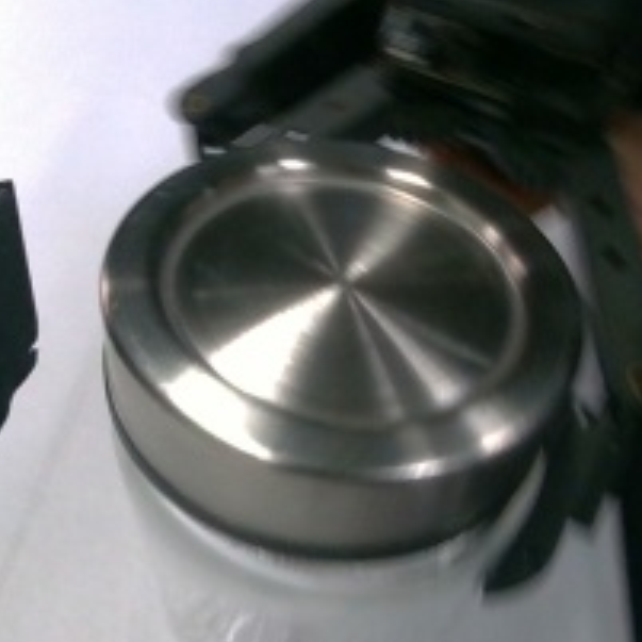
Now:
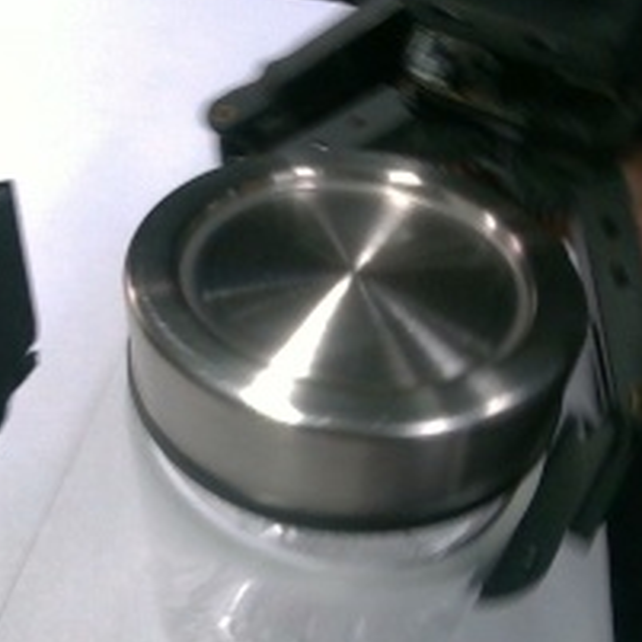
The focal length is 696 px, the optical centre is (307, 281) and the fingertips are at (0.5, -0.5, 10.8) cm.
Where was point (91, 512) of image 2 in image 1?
[81, 504]
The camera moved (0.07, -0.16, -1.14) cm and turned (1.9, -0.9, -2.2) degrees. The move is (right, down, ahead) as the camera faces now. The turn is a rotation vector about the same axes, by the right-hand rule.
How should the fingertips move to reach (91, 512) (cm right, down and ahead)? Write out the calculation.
Same point in image 1: (81, 504)
Lens distortion: small
Corrected for the turn = (81, 504) rotated by (-1.9, 0.9, 2.2) degrees = (82, 520)
Disparity in x = 82 - 91 = -9 px, too small to triangulate
Estimated depth: about 24.9 cm
Right of the camera = (x - centre x) * depth / focal length = (91 - 307) * 24.9 / 696 = -7.7 cm
Down from the camera = (y - centre y) * depth / focal length = (512 - 281) * 24.9 / 696 = 8.3 cm
From the fingertips = (right, down, depth) - fingertips = (-7.7, 8.3, 24.9) - (0.5, -0.5, 10.8) = (-8.2, 8.8, 14.1) cm
Would closing now pinch that exact spot? no
